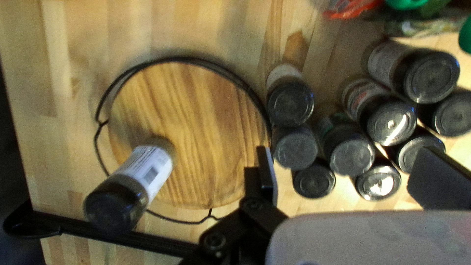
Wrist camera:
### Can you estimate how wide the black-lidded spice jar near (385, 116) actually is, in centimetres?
4.0cm

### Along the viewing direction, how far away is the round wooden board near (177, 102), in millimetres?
333mm

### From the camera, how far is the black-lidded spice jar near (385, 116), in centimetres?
23.1cm

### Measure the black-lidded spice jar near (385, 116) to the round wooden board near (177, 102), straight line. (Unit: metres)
0.234m

